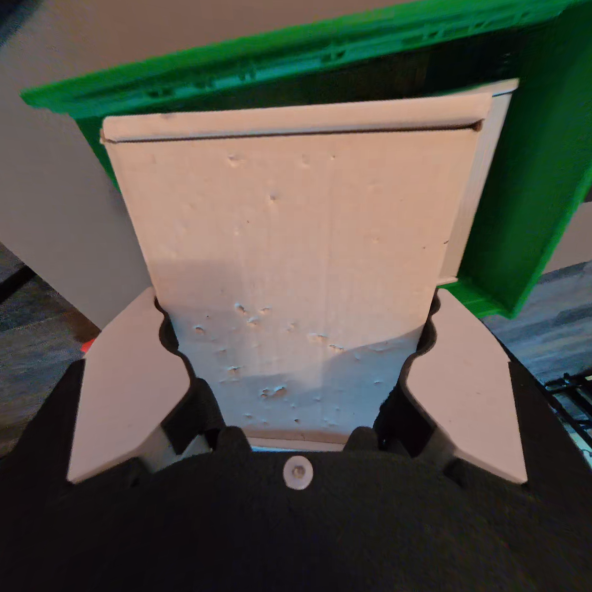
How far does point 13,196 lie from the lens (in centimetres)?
21.1

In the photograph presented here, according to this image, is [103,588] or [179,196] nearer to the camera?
[103,588]

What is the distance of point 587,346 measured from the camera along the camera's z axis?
1896 mm

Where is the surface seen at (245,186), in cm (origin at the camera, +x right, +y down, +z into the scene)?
(-1.5, -3.3, 7.8)

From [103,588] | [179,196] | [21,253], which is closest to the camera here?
[103,588]

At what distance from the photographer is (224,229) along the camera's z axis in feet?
0.280

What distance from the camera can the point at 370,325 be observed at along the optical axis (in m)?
0.100

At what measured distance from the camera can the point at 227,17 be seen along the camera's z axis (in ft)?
0.541

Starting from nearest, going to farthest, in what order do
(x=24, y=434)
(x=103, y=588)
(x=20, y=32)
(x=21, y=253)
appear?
(x=103, y=588) < (x=24, y=434) < (x=20, y=32) < (x=21, y=253)

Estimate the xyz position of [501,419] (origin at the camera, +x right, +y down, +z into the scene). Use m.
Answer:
(0.051, 0.030, 0.064)

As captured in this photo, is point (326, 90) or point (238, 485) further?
point (326, 90)

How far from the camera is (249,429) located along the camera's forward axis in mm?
143

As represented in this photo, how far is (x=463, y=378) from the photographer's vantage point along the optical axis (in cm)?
7.4

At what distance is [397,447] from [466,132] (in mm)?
98

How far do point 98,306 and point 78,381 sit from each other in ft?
0.880

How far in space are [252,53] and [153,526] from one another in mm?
152

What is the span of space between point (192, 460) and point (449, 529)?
0.156 feet

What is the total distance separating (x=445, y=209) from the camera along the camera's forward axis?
7.7 cm

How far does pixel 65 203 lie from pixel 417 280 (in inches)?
11.03

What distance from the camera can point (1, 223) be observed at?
0.222m

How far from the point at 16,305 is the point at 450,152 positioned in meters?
1.639

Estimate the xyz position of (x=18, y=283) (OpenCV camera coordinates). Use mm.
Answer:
(-598, -28, 562)
